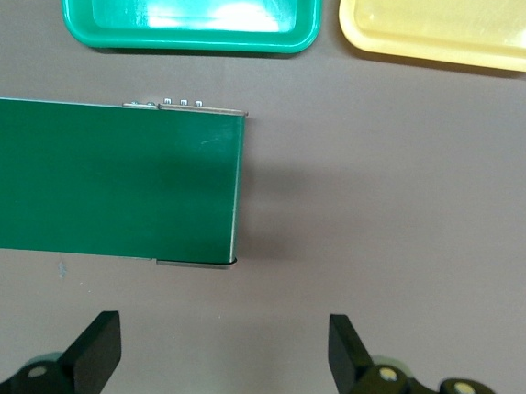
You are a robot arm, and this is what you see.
> What vertical correction in the tool frame aligns the tool tip with the yellow tray near 442,16 (m)? Reply in plain English.
The yellow tray near 442,16 is 0.22 m up.
> how far should the hand go to the side and up or down to be in front of the long dark-green conveyor belt near 92,183
I need it in m. Reply in plain English.
Correction is 0.14 m left and 0.05 m up.
> Would you say the yellow tray near 442,16 is left or right of the gripper? Reply in plain English.
Pretty sure it's right.
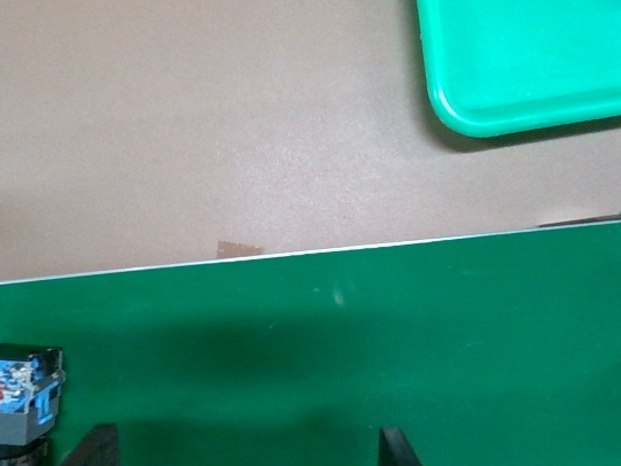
> how far should the hand go to the side and up or down to be in front of the green-capped button near 7,396
I need it in m. Reply in plain English.
Correction is 0.11 m left and 0.00 m up.
